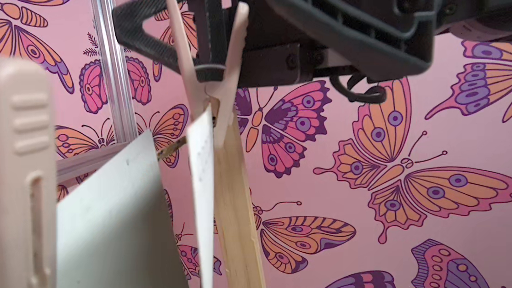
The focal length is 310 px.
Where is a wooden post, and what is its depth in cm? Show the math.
Pixel: (237, 230)
Edges: (229, 285), (263, 279)
Apparent size = √((263 - 229)² + (285 - 279)²) = 35 px
True size ≈ 2.6 cm
Distance = focal length × true size / apparent size = 310 × 2.6 / 35 = 23.0 cm
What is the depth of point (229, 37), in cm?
19.1
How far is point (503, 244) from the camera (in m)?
0.453
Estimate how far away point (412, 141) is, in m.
0.472
